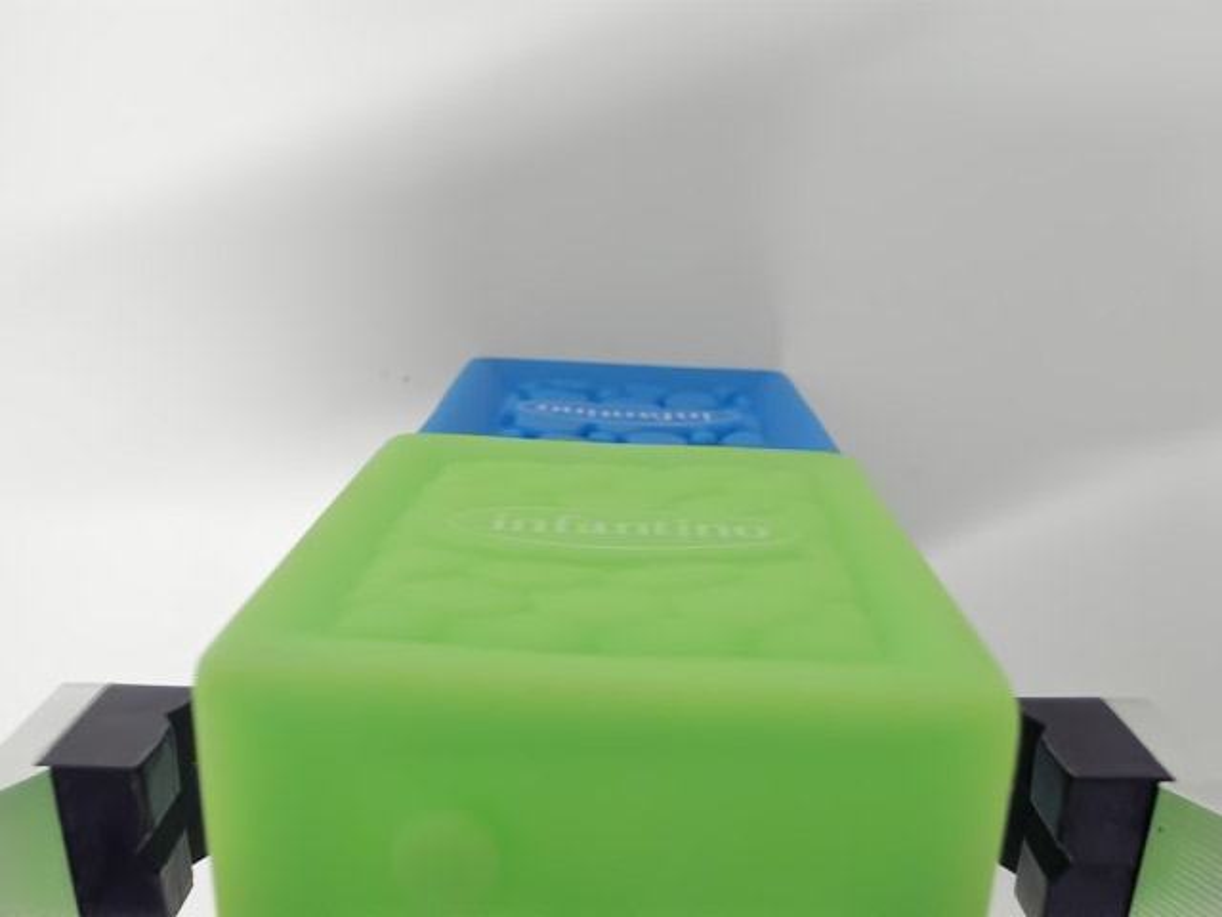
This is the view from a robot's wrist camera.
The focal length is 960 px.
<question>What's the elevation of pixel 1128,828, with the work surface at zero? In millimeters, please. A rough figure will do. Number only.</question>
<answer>83</answer>
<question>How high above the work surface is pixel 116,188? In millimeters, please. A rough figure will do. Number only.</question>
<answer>0</answer>
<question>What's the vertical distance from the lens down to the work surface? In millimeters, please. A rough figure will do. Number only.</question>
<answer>159</answer>
